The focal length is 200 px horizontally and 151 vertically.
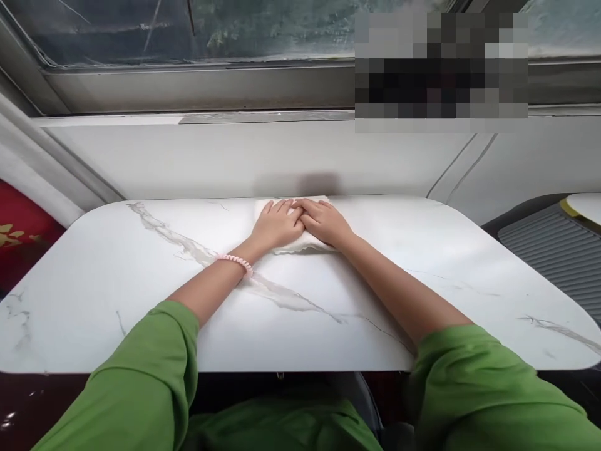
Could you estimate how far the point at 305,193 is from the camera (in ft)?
1.657

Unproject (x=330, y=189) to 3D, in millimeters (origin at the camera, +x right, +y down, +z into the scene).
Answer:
(64, -113, 521)

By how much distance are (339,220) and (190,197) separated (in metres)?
0.332

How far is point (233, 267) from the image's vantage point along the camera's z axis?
0.254 metres

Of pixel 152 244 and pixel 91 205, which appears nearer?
pixel 152 244

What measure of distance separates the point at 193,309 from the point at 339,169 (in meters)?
0.471

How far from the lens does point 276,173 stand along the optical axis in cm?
45.5

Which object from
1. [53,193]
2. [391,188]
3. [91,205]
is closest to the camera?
[53,193]

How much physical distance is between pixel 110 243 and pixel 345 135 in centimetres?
56.8

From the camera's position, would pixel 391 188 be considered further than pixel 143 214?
Yes

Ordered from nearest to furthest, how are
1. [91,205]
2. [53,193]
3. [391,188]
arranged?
[53,193] < [91,205] < [391,188]

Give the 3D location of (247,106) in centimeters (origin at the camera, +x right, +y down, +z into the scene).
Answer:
(-11.0, -32.3, 40.5)

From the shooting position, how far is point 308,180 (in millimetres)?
491

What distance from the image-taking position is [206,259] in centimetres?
31.2

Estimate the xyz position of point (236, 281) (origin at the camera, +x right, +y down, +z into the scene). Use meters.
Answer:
(-0.085, 0.101, 0.254)

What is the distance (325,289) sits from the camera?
32.0cm

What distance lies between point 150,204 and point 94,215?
11.9cm

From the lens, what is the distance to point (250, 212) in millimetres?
411

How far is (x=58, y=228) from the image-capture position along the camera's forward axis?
0.282 metres

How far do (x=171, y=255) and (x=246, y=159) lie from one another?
11.67 inches

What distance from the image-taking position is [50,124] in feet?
0.854

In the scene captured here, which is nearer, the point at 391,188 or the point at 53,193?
the point at 53,193

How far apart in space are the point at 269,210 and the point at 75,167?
16.44 inches
